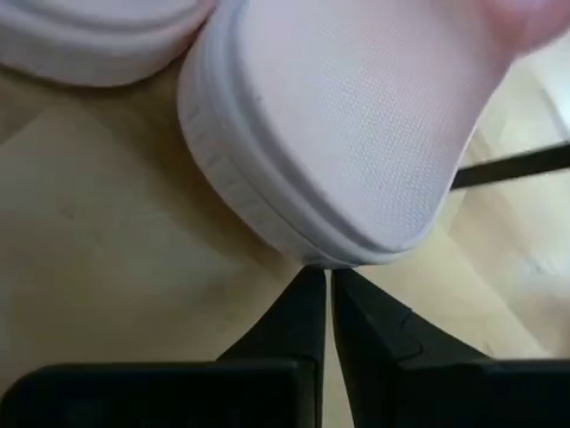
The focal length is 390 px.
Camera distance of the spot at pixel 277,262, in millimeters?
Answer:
About 120 millimeters.
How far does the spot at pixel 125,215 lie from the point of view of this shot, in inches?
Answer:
About 3.9 inches.
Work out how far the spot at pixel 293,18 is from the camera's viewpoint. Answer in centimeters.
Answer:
Roughly 8.6 centimeters from the viewpoint.
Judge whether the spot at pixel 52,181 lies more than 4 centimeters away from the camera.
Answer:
yep
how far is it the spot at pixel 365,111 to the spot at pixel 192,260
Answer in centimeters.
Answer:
That's roughly 6.0 centimeters.
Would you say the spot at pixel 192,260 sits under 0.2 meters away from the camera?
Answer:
yep
